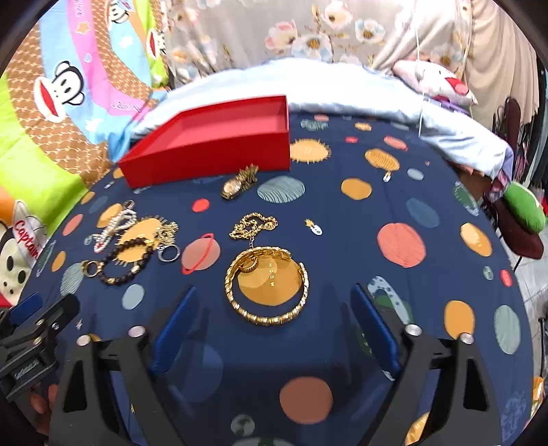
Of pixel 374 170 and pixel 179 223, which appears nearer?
pixel 179 223

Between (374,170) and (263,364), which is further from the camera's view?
(374,170)

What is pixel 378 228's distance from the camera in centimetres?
17.3

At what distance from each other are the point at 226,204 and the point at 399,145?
0.977 feet

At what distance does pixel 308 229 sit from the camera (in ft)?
0.59

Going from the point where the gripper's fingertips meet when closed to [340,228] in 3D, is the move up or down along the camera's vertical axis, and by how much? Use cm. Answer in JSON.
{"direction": "up", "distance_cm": 3.9}

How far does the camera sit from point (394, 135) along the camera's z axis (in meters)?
0.33

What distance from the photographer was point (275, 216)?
19.5cm

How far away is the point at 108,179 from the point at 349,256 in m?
0.44

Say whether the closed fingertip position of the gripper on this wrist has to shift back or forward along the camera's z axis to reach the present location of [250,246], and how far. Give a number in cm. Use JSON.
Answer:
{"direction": "forward", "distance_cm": 4.4}

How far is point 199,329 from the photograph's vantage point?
0.417 feet

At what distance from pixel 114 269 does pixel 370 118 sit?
527mm

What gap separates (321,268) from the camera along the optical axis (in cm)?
15.3

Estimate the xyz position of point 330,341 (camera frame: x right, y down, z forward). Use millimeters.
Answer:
(34, 68, 116)

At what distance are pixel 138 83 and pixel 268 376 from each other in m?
0.91

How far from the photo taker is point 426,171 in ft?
0.78

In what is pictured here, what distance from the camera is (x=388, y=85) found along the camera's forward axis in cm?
67.6

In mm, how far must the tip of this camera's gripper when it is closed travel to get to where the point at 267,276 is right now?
25

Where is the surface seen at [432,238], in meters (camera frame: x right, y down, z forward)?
(0.147, 0.007, 0.159)

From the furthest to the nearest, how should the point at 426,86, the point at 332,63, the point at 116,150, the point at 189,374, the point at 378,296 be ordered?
the point at 332,63 > the point at 426,86 > the point at 116,150 > the point at 378,296 > the point at 189,374

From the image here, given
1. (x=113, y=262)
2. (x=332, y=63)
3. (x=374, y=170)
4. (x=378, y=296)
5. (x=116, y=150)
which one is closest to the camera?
(x=378, y=296)

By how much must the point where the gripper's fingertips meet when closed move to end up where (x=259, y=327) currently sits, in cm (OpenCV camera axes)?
(-1.1, 2.5, -0.2)

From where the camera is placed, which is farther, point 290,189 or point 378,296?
point 290,189

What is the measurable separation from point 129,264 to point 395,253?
0.24m

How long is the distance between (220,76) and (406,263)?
1159mm

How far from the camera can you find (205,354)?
0.376 ft

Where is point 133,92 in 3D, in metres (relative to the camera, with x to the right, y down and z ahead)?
(-0.496, -0.481, 0.494)
